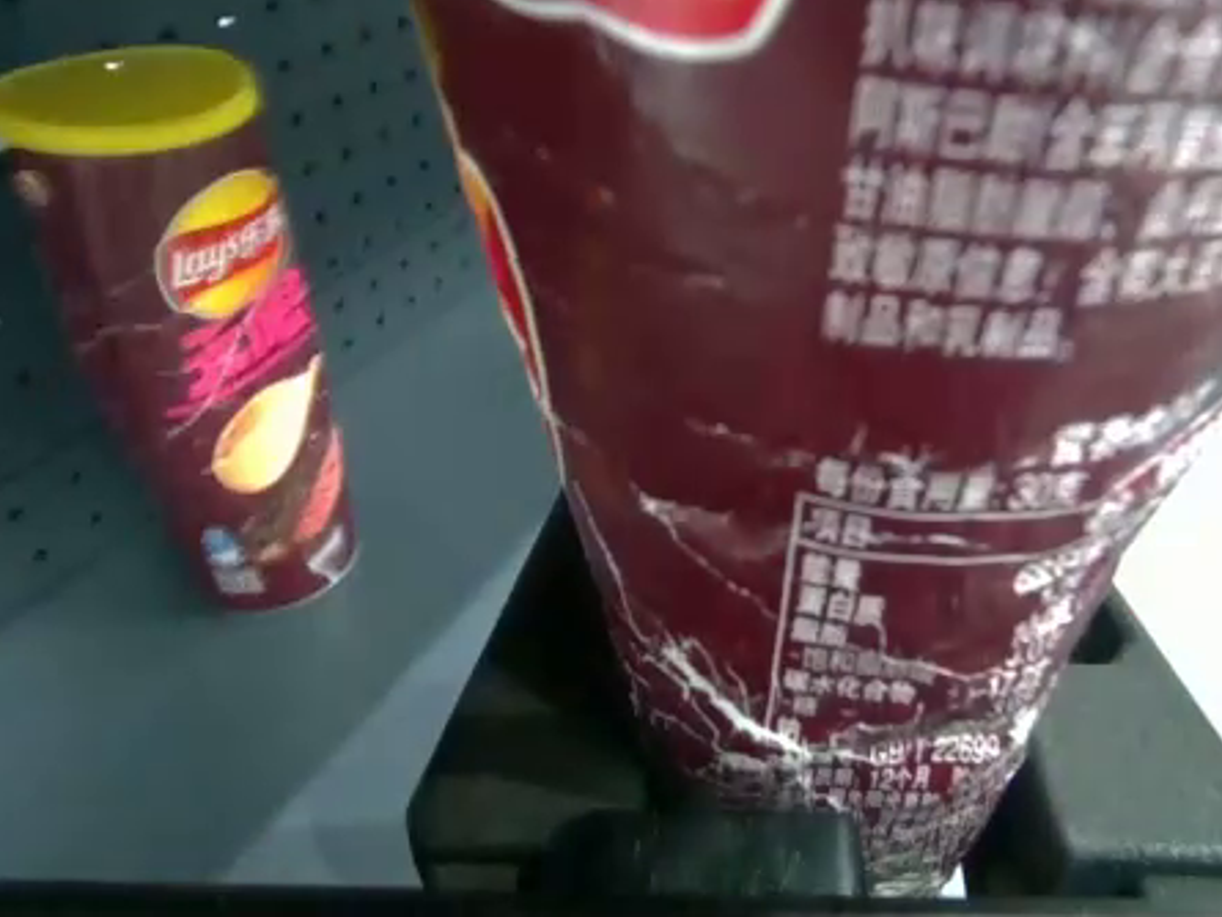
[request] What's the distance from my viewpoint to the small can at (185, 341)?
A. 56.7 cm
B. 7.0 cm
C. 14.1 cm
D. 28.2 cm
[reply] D.
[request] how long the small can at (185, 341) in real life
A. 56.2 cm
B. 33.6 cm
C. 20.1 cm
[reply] C.
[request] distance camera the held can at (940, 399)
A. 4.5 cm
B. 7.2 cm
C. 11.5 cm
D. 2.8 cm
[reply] A.
